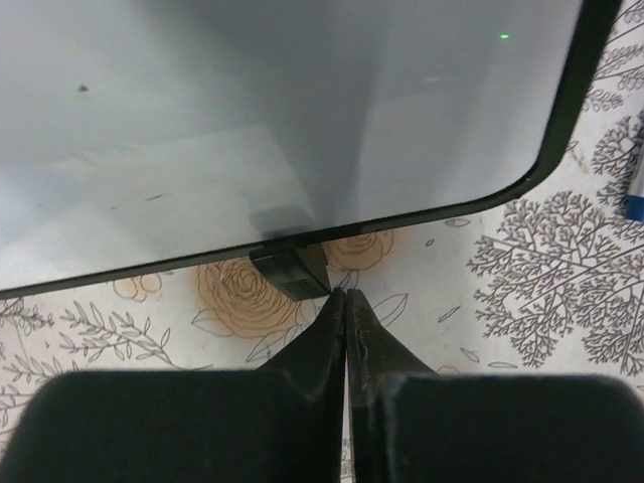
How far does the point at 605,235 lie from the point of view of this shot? Approximately 134 millimeters.
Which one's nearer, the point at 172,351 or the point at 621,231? Closer: the point at 621,231
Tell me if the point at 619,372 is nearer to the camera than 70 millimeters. no
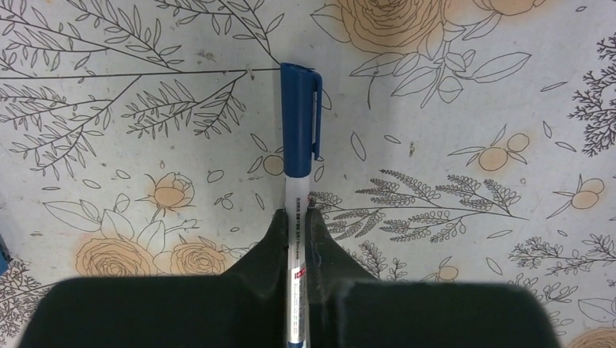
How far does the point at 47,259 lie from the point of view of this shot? Approximately 162 millimeters.
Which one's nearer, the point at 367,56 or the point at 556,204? Closer: the point at 367,56
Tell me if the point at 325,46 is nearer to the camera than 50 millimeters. no
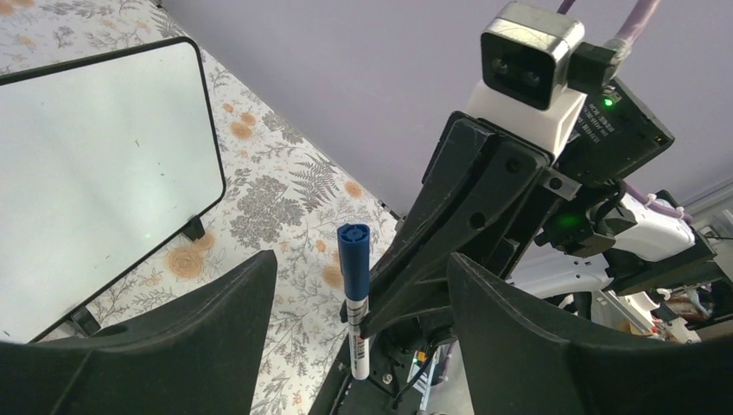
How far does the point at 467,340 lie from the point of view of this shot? Approximately 118 millimeters.
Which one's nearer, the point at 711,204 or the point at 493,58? Closer: the point at 493,58
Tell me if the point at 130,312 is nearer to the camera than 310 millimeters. no
